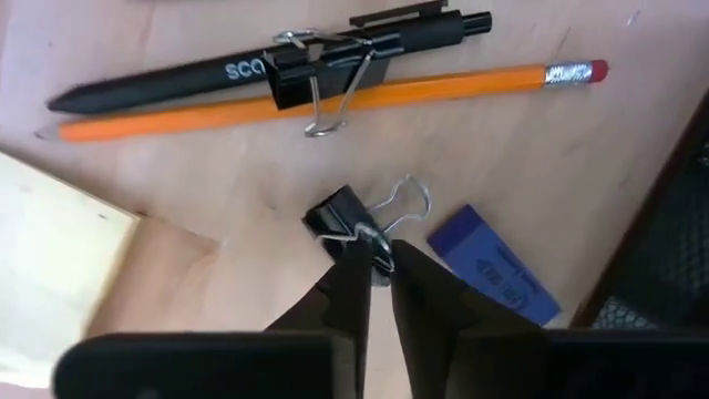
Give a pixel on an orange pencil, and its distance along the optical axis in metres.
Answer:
(332,103), 0.115 metres

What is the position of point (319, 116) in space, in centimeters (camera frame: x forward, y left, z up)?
(11.2, 1.0, 2.6)

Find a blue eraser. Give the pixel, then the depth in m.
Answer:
(494, 268), 0.125 m

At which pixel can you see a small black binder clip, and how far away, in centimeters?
(346, 224), 12.0 centimeters

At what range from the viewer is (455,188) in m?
0.12

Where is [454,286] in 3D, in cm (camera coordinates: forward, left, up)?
(7.5, -2.1, -1.8)

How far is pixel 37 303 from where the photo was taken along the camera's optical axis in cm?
13.7

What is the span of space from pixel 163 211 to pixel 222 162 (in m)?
0.03

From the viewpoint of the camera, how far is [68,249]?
5.23 inches

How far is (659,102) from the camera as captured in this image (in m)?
0.12

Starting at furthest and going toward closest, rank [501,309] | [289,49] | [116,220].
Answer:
[116,220], [289,49], [501,309]

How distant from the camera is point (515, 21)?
0.375 feet

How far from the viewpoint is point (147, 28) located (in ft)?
0.39

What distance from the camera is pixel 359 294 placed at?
71 mm

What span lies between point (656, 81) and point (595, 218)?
0.05 meters

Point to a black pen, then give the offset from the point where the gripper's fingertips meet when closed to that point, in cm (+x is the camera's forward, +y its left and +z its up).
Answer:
(222, 73), offset (0.4, 5.2, 5.8)

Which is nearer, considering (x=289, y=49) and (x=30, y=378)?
(x=289, y=49)

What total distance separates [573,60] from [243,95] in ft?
0.36

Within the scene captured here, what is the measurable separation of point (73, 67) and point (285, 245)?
3.69 inches

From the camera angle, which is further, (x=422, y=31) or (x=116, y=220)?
(x=116, y=220)

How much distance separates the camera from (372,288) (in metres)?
0.13
